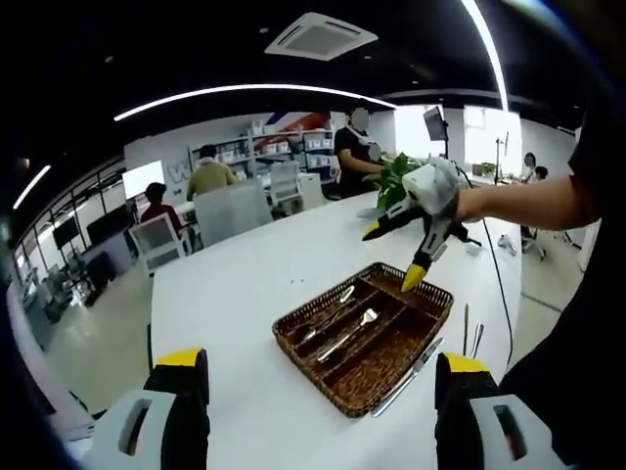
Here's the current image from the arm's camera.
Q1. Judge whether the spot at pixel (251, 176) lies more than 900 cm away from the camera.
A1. no

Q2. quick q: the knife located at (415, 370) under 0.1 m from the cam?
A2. no

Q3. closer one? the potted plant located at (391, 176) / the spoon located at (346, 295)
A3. Looks like the spoon.

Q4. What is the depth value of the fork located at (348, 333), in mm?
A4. 424 mm, roughly.

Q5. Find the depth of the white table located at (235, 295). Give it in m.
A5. It's about 0.59 m away.

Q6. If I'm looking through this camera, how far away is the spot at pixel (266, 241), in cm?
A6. 92 cm or so.

